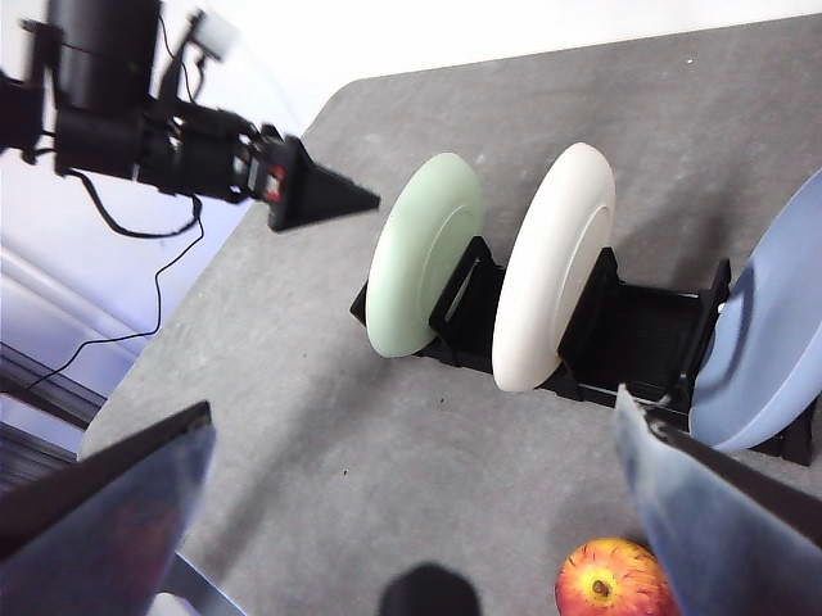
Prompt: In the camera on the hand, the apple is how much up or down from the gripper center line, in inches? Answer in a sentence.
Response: For the arm to point straight at the apple, its up/down shift in the gripper's own frame is 8.3 inches down.

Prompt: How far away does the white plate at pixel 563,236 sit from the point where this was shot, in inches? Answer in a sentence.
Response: The depth at the white plate at pixel 563,236 is 14.8 inches.

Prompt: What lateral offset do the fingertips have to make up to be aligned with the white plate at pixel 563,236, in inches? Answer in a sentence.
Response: Relative to the jaws, the side-to-side position of the white plate at pixel 563,236 is 3.6 inches right.

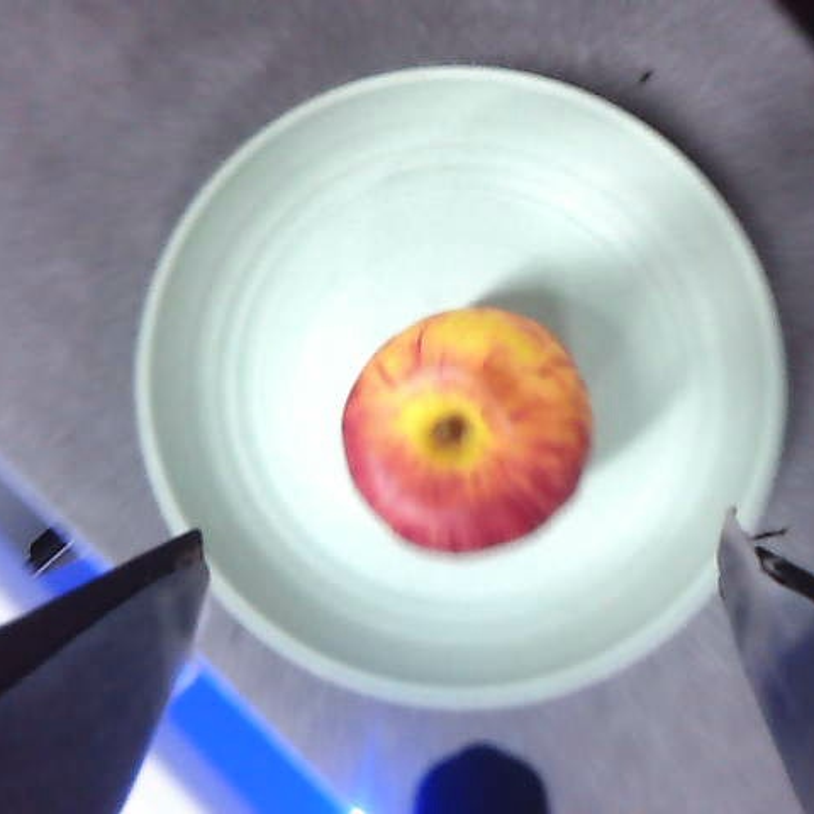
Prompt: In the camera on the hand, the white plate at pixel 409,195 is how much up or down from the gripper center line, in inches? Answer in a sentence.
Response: For the arm to point straight at the white plate, its up/down shift in the gripper's own frame is 1.8 inches up.

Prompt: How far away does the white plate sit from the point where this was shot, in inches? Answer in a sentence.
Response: The depth at the white plate is 9.7 inches.

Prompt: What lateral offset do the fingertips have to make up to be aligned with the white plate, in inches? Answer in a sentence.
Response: Relative to the jaws, the side-to-side position of the white plate is 0.7 inches left.

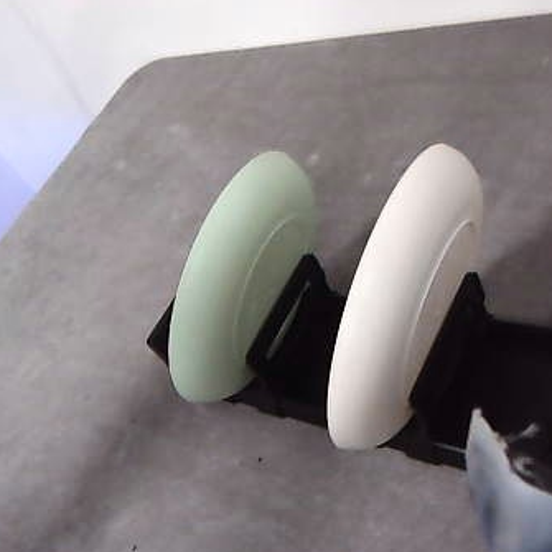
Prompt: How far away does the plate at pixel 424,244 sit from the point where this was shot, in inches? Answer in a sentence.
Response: The depth at the plate at pixel 424,244 is 15.4 inches.

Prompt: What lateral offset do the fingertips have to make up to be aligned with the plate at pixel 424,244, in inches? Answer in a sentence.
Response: Relative to the jaws, the side-to-side position of the plate at pixel 424,244 is 4.3 inches right.

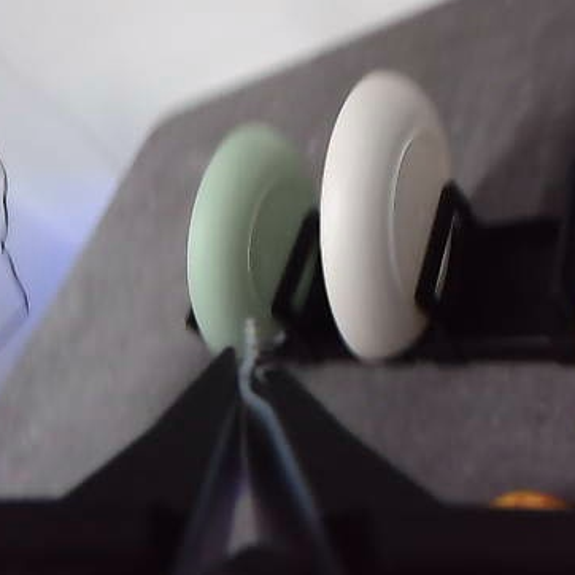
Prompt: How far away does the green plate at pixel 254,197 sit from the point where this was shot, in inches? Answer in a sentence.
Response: The depth at the green plate is 21.2 inches.

